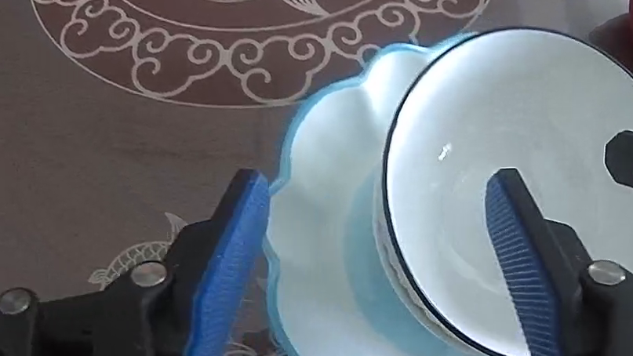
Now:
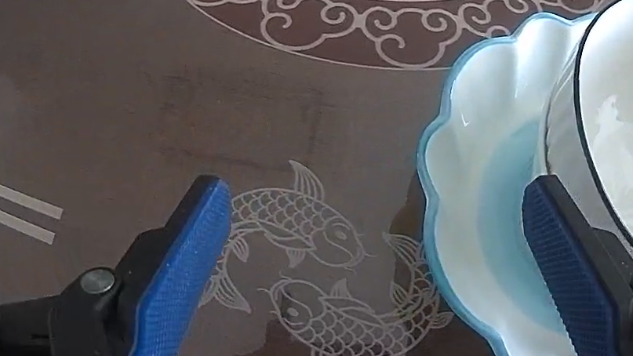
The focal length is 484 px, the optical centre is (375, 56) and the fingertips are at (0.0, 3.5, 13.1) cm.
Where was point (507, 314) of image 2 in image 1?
out of view
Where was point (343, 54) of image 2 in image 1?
[210, 96]
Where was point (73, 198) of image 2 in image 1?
out of view
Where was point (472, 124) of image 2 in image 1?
[328, 168]
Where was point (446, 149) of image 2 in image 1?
[293, 206]
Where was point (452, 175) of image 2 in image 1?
[307, 227]
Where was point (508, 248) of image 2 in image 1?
[380, 291]
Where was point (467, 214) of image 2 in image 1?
[333, 261]
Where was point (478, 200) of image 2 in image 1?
[344, 242]
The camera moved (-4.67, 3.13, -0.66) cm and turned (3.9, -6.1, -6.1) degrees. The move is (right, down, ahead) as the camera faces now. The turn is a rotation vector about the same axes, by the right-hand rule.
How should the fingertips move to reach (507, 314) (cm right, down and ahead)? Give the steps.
Match in image 1: out of view, so can't triangulate
Depth by eye ≈ 17.0 cm
Right of the camera ≈ 5.3 cm
Down from the camera ≈ 10.4 cm
Offset = (right, down, depth) - fingertips = (5.3, 10.4, 17.0) - (0.0, 3.5, 13.1) = (5.3, 6.9, 3.9) cm
Between the fingers? no
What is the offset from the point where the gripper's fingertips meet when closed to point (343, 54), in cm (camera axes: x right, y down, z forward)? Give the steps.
Match in image 1: (210, 96)
Lens distortion: too large to triangulate
Depth by eye ≈ 26.0 cm
Right of the camera = (x - centre x) * depth / focal length = (343 - 375) * 26.0 / 484 = -1.7 cm
Down from the camera = (y - centre y) * depth / focal length = (54 - 56) * 26.0 / 484 = -0.1 cm
Offset = (right, down, depth) - fingertips = (-1.7, -0.1, 26.0) - (0.0, 3.5, 13.1) = (-1.7, -3.6, 12.9) cm
Between the fingers? no
